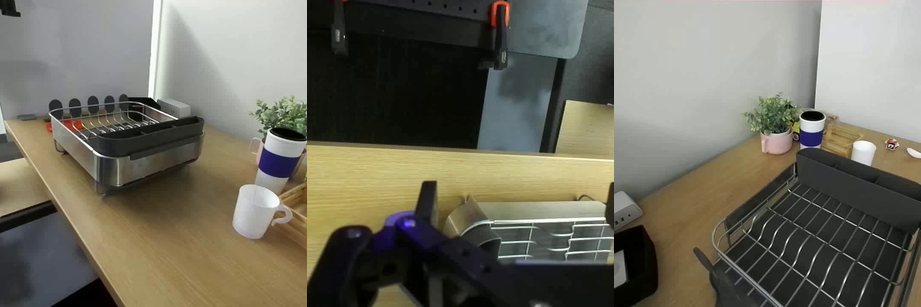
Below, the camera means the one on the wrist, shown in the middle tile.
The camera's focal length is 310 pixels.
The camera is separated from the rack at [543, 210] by 51.5 centimetres.
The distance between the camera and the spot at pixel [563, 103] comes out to 81.3 centimetres.
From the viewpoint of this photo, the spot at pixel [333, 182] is 50.1 centimetres away.
